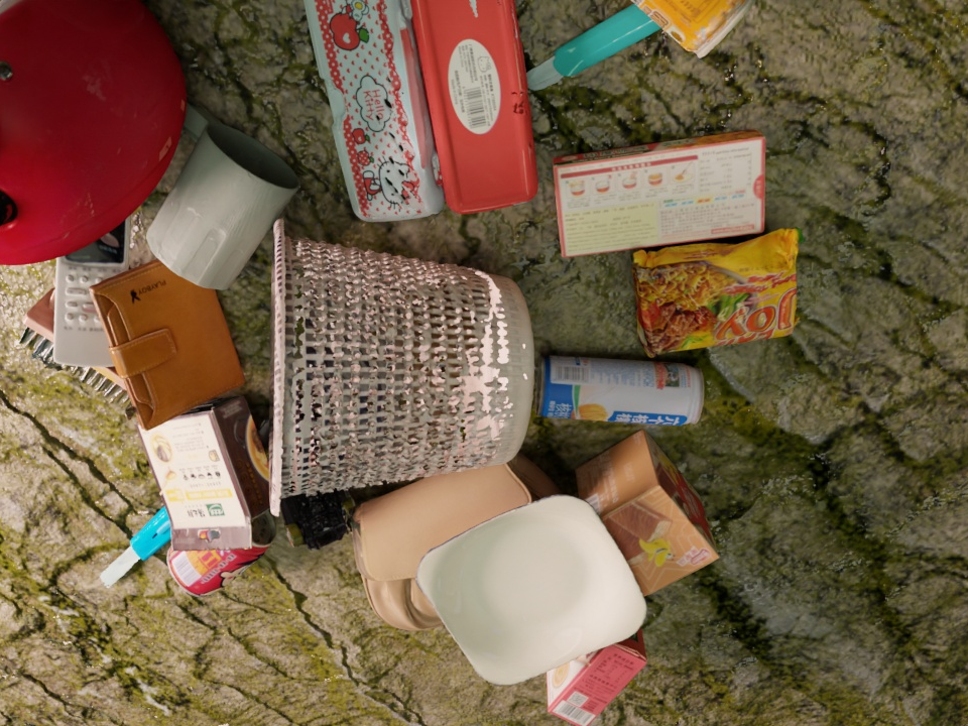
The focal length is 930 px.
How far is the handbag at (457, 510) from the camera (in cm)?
84.9
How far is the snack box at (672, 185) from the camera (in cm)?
72.0
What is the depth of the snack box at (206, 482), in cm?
82.9
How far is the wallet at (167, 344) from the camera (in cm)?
77.8
